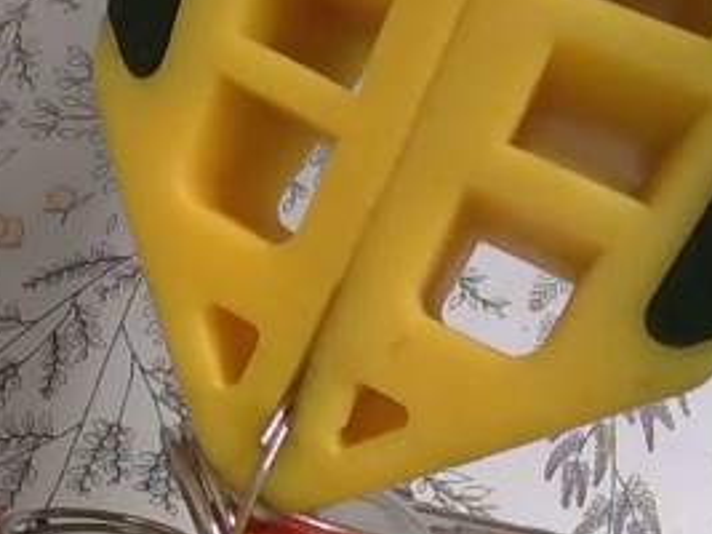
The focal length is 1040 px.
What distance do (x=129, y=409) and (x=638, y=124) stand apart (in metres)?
0.190

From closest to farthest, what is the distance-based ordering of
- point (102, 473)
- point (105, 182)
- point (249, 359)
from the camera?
point (249, 359) < point (102, 473) < point (105, 182)

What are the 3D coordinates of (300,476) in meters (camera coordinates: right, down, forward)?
(-0.005, 0.016, 0.081)

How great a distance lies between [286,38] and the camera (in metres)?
0.079

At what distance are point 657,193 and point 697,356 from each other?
1.1cm

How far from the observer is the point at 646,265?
0.228 ft

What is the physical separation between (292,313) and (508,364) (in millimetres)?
16

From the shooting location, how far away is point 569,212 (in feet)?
0.229

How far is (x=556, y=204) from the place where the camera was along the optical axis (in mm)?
70

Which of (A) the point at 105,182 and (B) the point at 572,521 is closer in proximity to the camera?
(B) the point at 572,521

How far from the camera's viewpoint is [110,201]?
0.271 metres

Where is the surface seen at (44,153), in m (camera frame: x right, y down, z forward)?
(-0.085, -0.031, 0.276)

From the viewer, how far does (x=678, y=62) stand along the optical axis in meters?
0.066

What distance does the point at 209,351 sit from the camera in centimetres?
8.1

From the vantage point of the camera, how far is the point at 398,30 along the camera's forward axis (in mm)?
70

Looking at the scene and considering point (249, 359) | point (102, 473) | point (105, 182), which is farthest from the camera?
point (105, 182)

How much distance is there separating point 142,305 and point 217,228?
0.183m

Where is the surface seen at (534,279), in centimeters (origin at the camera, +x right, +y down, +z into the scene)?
(4.5, 0.3, 27.2)

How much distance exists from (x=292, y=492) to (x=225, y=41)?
3.5 cm

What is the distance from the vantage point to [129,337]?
251mm

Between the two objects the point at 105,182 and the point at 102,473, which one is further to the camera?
the point at 105,182

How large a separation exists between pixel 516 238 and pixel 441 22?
0.055ft
